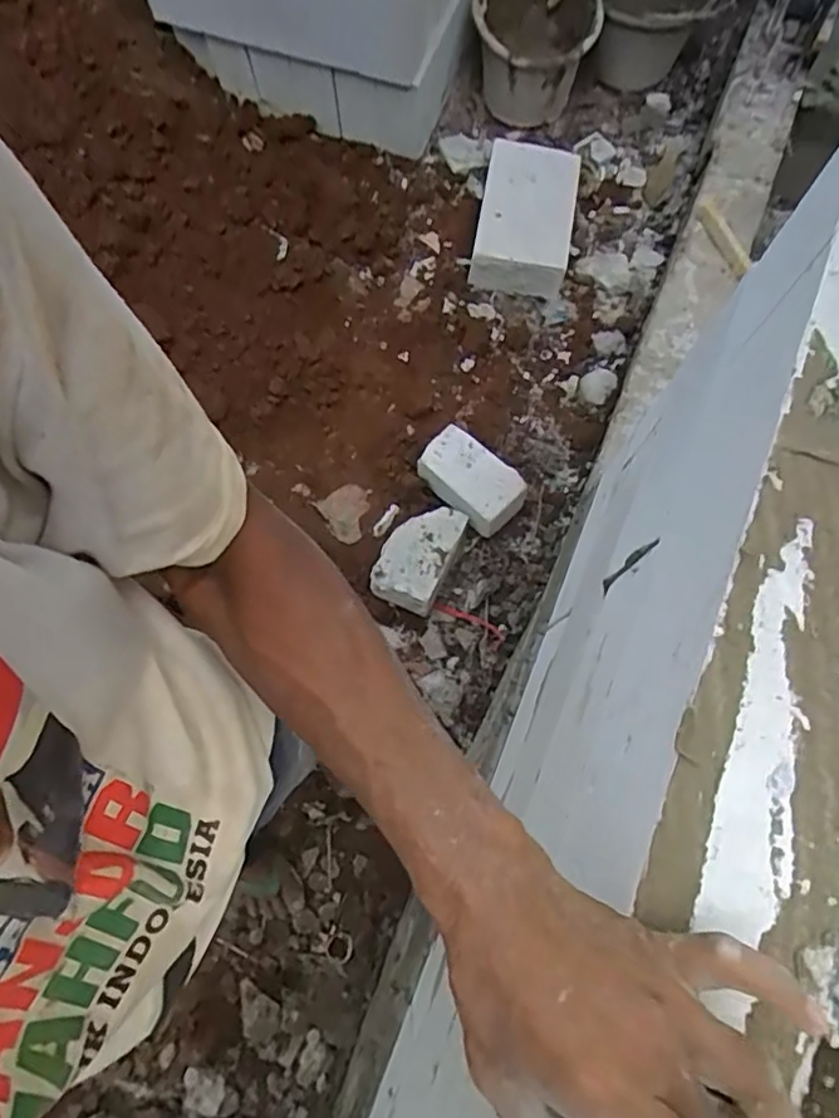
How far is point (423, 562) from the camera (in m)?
1.310
